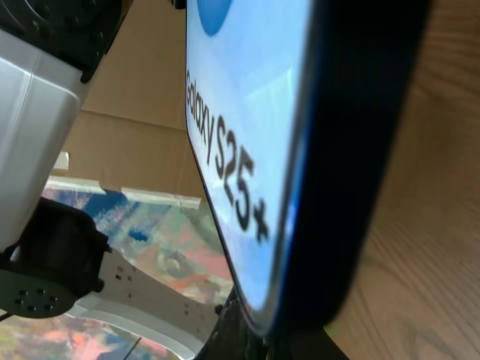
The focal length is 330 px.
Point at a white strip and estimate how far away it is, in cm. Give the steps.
Pixel: (135, 195)
Edge pixels: (123, 193), (199, 203)
Size in pixels = √((199 − 123)² + (203 − 193)²) = 77 px
Physical size ≈ 22.6 cm
Depth = focal length × physical size ÷ size in pixels = 330 × 22.6 ÷ 77 = 96.9 cm
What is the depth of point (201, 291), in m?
1.160
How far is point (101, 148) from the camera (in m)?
0.882
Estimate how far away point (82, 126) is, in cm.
84.9
